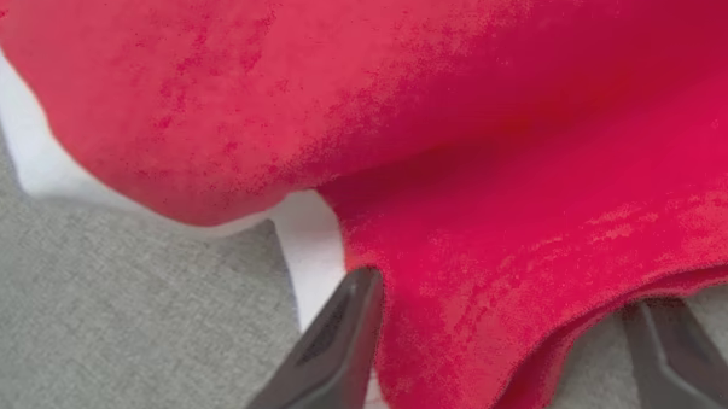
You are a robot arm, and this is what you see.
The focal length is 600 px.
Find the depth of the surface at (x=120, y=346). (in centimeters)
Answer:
15.6 cm
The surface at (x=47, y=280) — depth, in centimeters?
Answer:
19.5 cm
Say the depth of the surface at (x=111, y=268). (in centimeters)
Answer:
18.2 cm
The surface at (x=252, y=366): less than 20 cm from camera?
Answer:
yes
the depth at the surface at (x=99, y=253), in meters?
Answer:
0.189 m
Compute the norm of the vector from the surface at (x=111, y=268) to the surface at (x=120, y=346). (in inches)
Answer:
1.3 in
